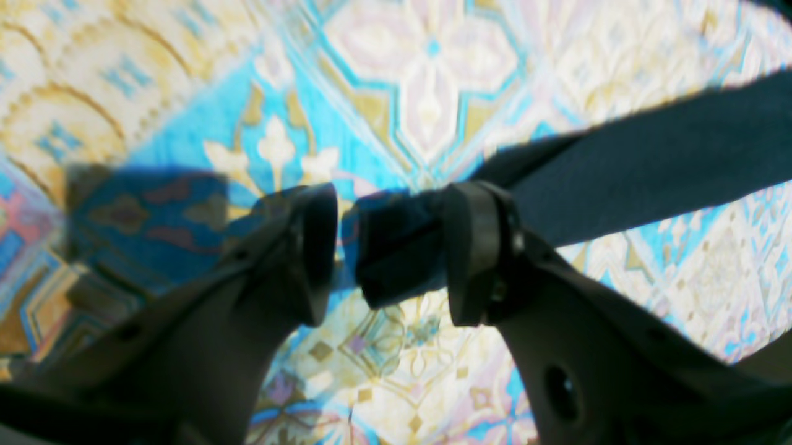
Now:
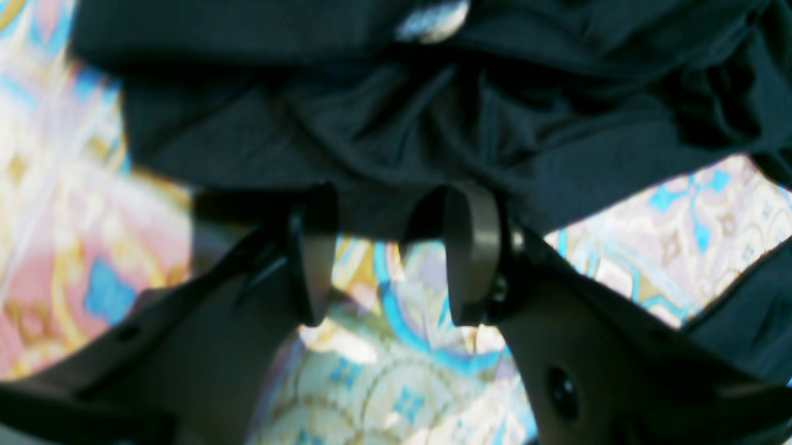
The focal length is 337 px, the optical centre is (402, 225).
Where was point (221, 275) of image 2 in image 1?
on the gripper
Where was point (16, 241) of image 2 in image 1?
out of view
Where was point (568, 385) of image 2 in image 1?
on the gripper
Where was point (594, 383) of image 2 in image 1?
on the gripper
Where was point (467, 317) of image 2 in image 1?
on the gripper
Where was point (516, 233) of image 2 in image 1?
on the gripper
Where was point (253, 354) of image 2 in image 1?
on the gripper
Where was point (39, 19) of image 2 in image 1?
out of view
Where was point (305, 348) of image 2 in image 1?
out of view
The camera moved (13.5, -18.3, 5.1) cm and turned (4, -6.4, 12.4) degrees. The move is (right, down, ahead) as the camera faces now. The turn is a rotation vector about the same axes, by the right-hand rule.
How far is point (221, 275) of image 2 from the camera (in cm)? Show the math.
Same point in image 1: it moves with the camera, so can't triangulate
Depth by eye: about 7.1 cm
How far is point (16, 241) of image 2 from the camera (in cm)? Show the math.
Same point in image 1: out of view, so can't triangulate
Depth by eye: about 8.7 cm
